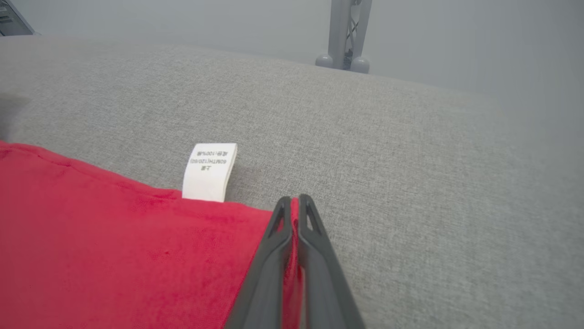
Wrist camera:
Q1. Give the depth of the white care label @ 209,172 relative to the camera.
A1. About 11.5 cm.

Q2. The spot at 49,76: how much farther than the spot at 481,258?
A2. About 12.2 cm.

Q3. For this image, determine the depth of the spot at 517,149.
A3. About 15.2 cm.

Q4. From the camera, how far is the spot at 367,293?
A4. About 9.8 cm.

Q5. Distance of the spot at 390,25 from the lens?
A5. About 40.5 cm.

Q6. Find the distance between the spot at 531,47 and the camera.
A6. About 34.6 cm.

Q7. Does the spot at 367,37 lie beyond 92 cm of the camera? True or false?
A7. False.

